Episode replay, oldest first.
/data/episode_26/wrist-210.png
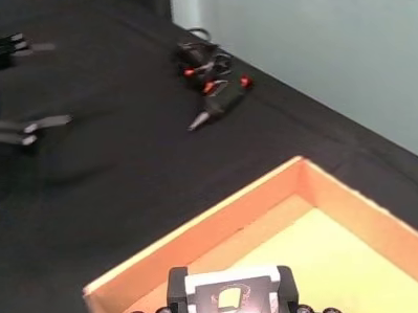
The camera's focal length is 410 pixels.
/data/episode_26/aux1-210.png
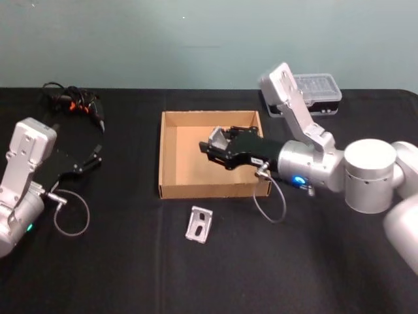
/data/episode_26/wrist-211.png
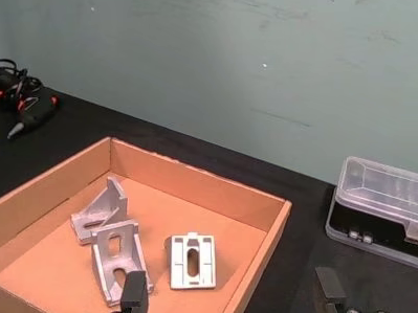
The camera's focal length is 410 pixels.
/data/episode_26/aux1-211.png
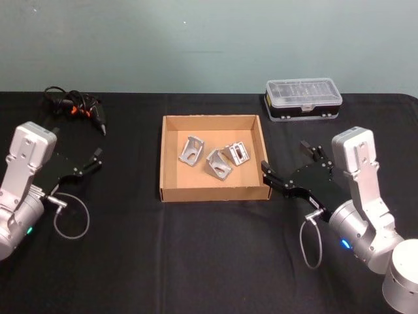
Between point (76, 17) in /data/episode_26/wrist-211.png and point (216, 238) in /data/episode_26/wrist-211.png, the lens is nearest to point (216, 238) in /data/episode_26/wrist-211.png.
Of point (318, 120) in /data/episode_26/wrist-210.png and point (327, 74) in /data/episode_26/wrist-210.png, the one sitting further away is point (327, 74) in /data/episode_26/wrist-210.png.
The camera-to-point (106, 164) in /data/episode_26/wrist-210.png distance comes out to 40 cm.
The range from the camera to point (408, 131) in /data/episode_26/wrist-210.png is 73 cm.
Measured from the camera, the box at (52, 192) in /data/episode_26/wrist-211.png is 37 cm away.
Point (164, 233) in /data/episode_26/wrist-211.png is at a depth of 37 cm.
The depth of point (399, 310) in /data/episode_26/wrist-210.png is 29 cm.
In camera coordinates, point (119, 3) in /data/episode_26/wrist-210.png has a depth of 73 cm.
